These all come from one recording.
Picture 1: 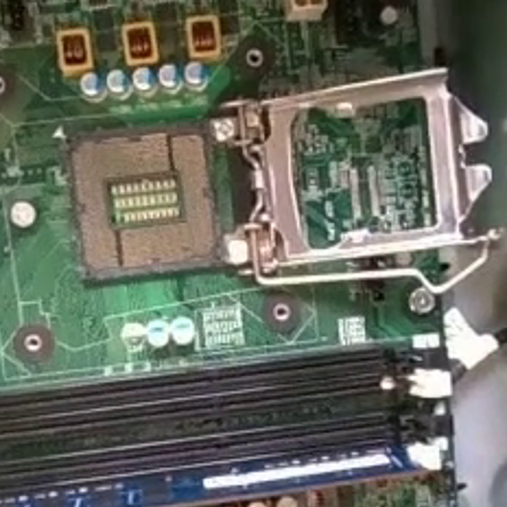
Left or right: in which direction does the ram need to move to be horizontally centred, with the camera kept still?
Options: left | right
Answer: right
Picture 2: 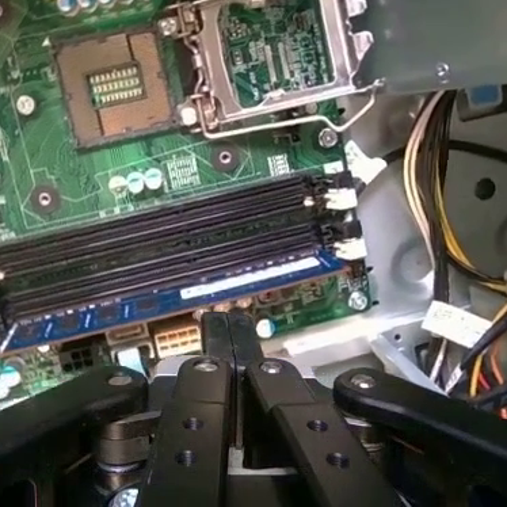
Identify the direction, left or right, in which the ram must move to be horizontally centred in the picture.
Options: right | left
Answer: right
